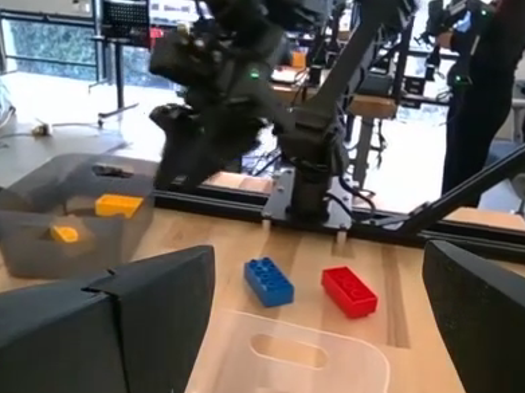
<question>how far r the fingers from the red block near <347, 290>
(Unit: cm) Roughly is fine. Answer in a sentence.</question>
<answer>Measured from the fingertips, the red block near <347, 290> is 38 cm away.</answer>
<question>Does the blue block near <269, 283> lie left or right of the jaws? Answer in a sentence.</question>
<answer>Relative to the gripper, the blue block near <269, 283> is on the left.</answer>
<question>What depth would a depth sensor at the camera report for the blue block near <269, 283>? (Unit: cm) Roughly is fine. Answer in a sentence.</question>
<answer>The distance from the camera to the blue block near <269, 283> comes out to 47 cm.</answer>
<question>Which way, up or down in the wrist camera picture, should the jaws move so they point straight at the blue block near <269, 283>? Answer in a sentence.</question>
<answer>Pointing the TCP at the blue block near <269, 283> means moving it in the image down.</answer>
